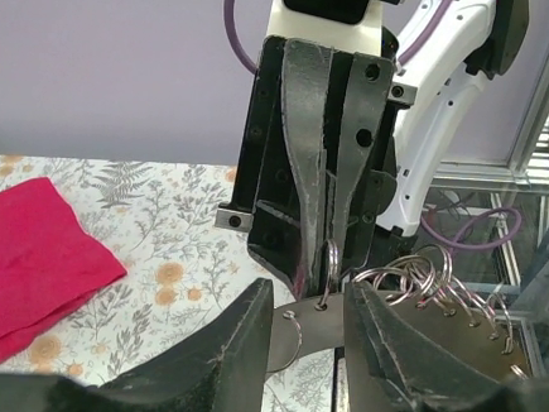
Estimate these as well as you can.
(1) If I'm looking through this camera, how far away is the spot at column 27, row 338 in centimeters? No need to be exact. Just the number.
Solution: 64
(2) Depth comparison between the spot at column 183, row 319 and the spot at column 352, row 92: which is farther?
Solution: spot at column 183, row 319
(3) What's the distance to the spot at column 207, row 239 from the camera position in centimeters? No need to be exact. Just the number.
Solution: 76
(4) I'm trying to tell which is farther from the camera, the spot at column 425, row 147 or the spot at column 191, row 137.
Solution: spot at column 191, row 137
(5) What is the distance between the camera and the spot at column 377, row 1 in centimeters? No need to be exact. Just the number.
Solution: 24
(6) How far from the spot at column 27, row 338 is the spot at column 207, row 239 in centimeters? No need to be exact. Just the number.
Solution: 27
(7) The spot at column 191, row 137 is how far from the spot at column 183, row 319 in centimeters? No need to be exact. Just the number.
Solution: 38
(8) Length of the straight line joining the spot at column 352, row 92 and the spot at column 377, row 1 in centimeters? No need to be exact. Just the number.
Solution: 6
